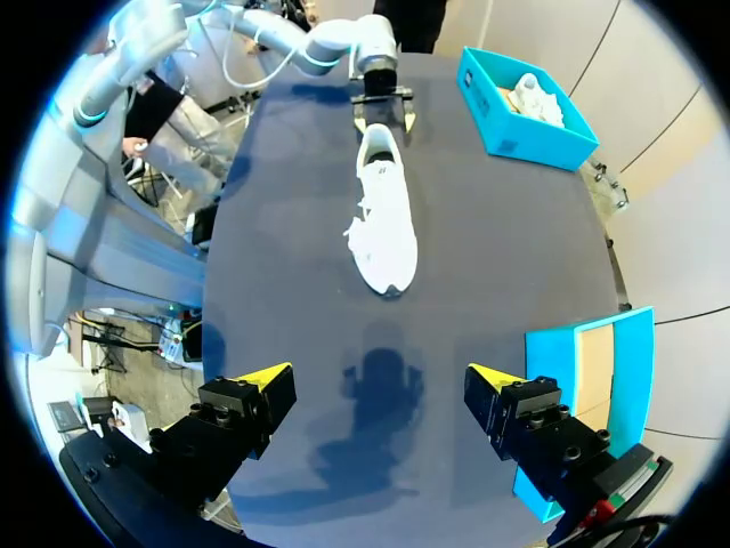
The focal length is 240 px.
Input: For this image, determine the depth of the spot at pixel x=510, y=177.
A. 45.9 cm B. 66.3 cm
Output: A
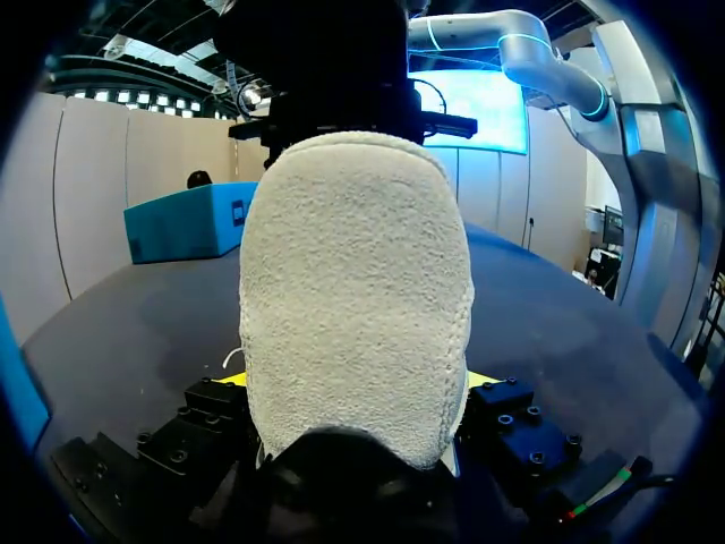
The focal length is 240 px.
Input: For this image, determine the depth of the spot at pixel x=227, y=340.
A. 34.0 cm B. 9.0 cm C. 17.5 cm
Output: C
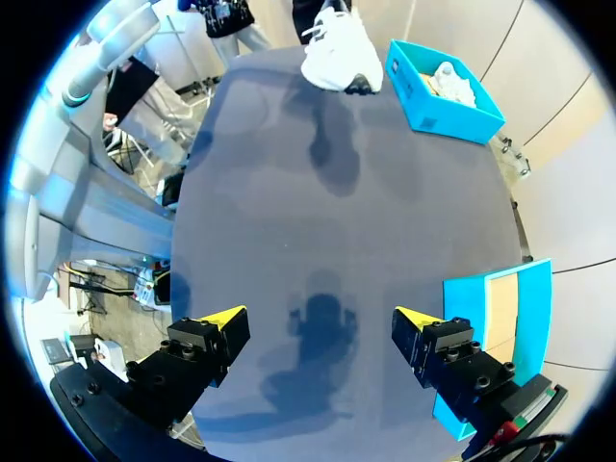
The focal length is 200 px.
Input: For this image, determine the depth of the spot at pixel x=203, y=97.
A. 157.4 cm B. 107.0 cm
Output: A
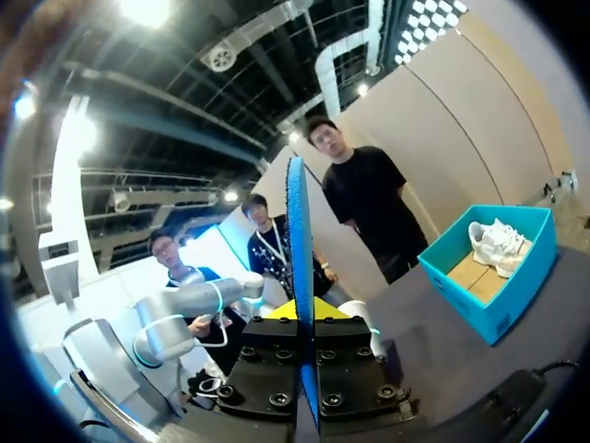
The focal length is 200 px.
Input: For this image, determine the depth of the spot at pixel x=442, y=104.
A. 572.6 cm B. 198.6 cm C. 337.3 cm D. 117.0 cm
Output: D
